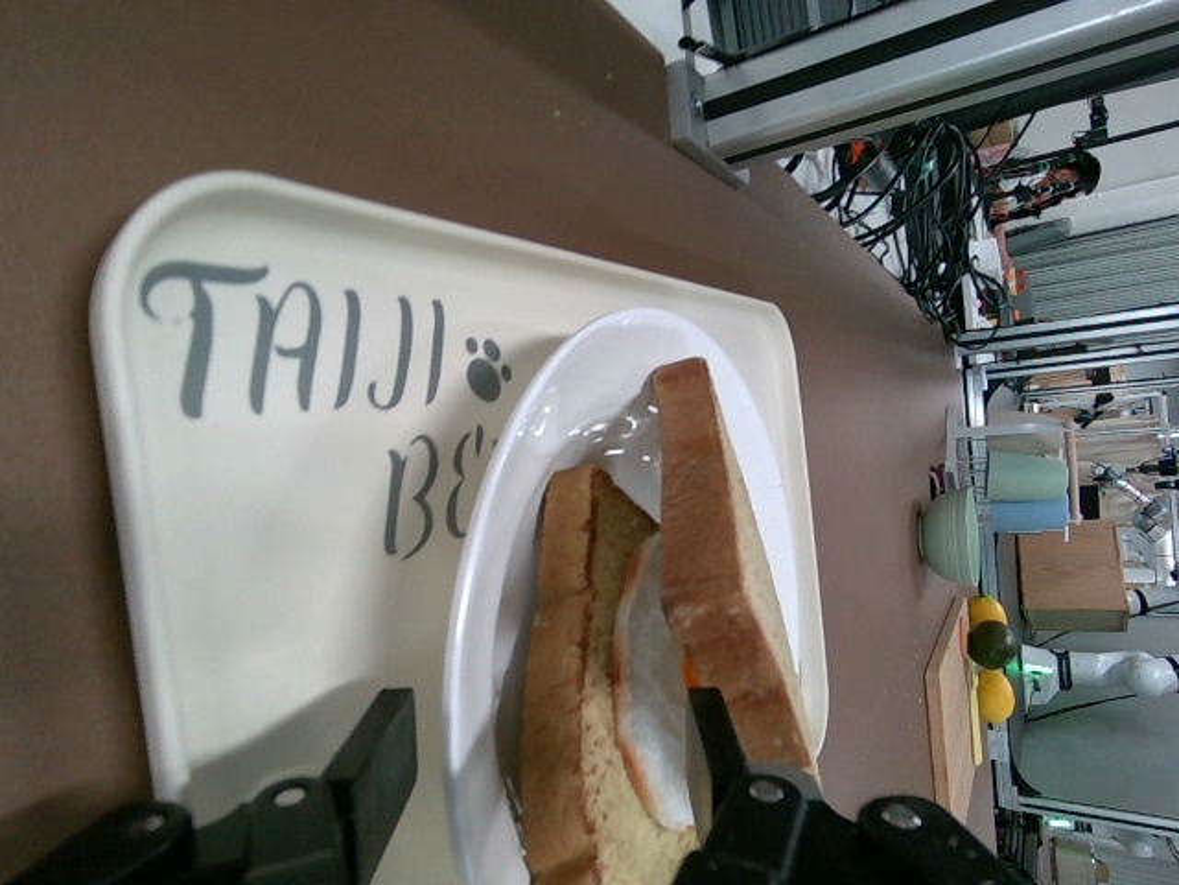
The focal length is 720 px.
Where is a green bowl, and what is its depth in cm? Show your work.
Position in the image: (947, 533)
Edges: (950, 491), (950, 579)
Span in pixels = 579 − 491 = 88 px
Real span ≈ 10.8 cm
Distance = focal length × real span ÷ span in pixels = 720 × 10.8 ÷ 88 = 88.4 cm
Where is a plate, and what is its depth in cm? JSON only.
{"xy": [583, 413], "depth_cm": 23.4}
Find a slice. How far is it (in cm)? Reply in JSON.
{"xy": [723, 609], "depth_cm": 16.0}
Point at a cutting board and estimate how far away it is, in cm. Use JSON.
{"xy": [955, 742], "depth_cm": 90.1}
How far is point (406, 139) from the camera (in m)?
0.203
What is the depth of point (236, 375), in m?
0.152
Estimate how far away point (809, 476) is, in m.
0.498
